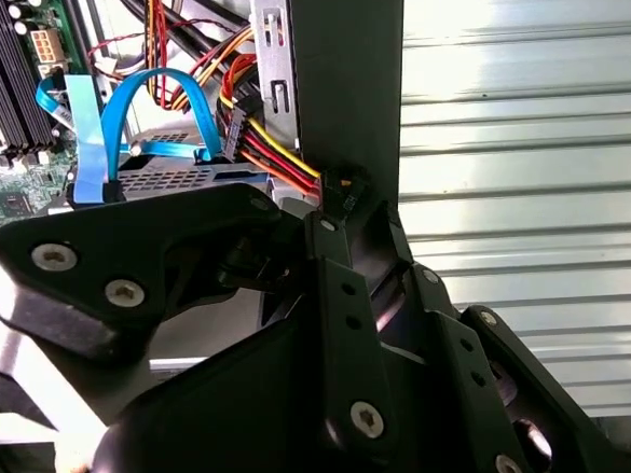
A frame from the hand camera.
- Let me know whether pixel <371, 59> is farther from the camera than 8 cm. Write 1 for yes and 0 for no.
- 1
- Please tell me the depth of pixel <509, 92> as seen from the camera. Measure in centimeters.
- Around 31.6 cm.
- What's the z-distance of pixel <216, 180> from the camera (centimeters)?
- Maybe 21.8 cm.
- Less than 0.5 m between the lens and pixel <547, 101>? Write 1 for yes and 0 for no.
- 1
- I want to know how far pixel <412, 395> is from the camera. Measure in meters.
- Somewhere near 0.084 m.
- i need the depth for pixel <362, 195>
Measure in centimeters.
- About 15.0 cm.
